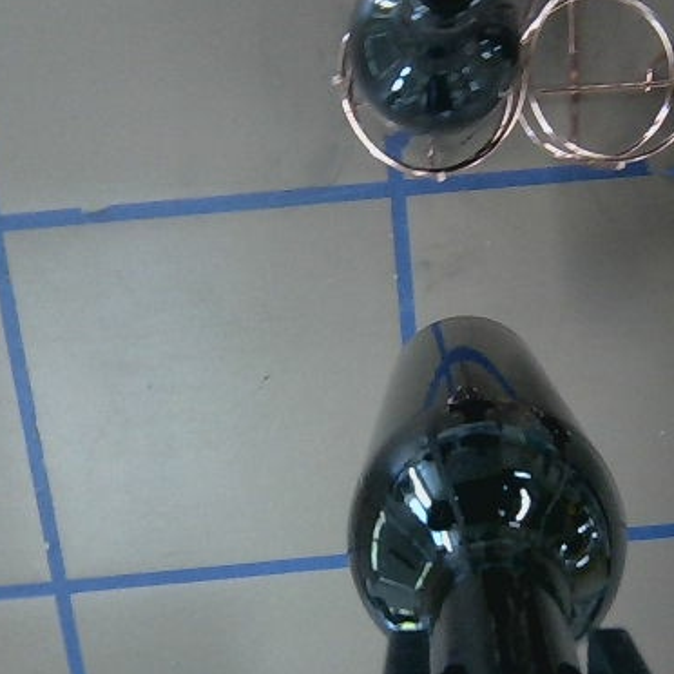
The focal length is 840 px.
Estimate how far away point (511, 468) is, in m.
0.194
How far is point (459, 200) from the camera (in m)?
0.510
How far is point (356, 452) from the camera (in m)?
0.544
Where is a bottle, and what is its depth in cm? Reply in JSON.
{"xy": [433, 26], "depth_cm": 25.0}
